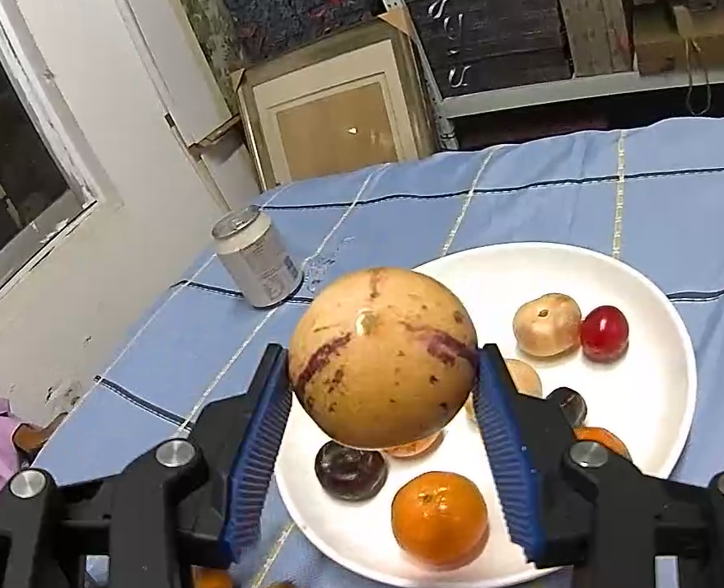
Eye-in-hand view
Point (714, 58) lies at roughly 86.8 cm from the camera.
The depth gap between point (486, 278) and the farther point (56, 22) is 71.7 cm.
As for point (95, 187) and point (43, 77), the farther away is point (95, 187).
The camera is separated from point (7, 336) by 110.7 cm.
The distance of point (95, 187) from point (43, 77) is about 36.4 cm.
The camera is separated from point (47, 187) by 125.1 cm.
